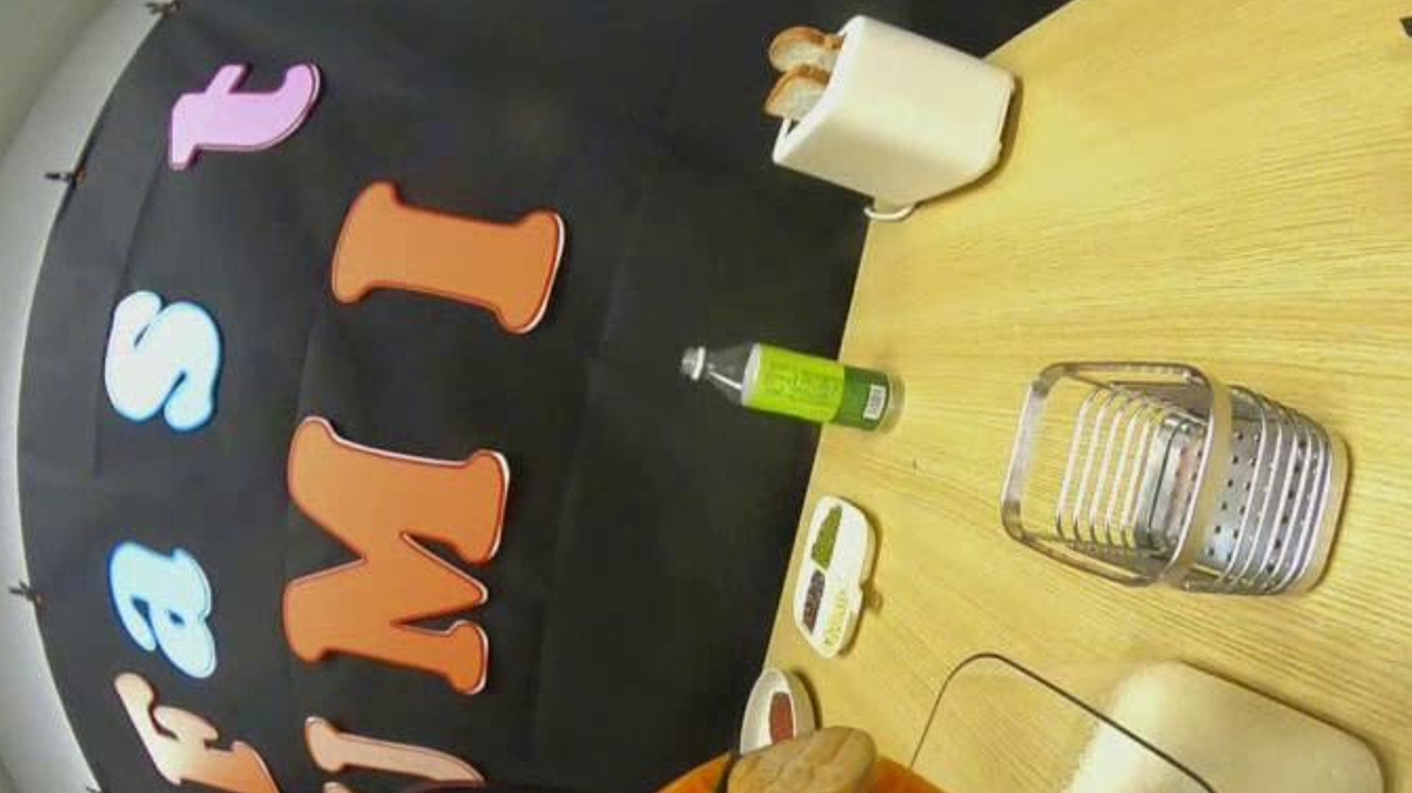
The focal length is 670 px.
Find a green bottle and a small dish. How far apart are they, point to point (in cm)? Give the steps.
Green bottle: pixel (798, 383), depth ≈ 58.5 cm
Small dish: pixel (777, 709), depth ≈ 73.7 cm
Difference in the image plane ≈ 40.9 cm
Depth difference = 73.7 - 58.5 = 15.2 cm
Straight-line distance = √(difference in the image plane² + depth difference²) = √(40.9² + 15.2²) = 43.6 cm
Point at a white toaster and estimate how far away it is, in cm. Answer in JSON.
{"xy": [891, 112], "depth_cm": 43.7}
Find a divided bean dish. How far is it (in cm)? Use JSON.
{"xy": [836, 577], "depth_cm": 66.9}
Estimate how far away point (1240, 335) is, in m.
0.253
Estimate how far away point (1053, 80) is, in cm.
41.0
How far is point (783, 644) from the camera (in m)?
0.848
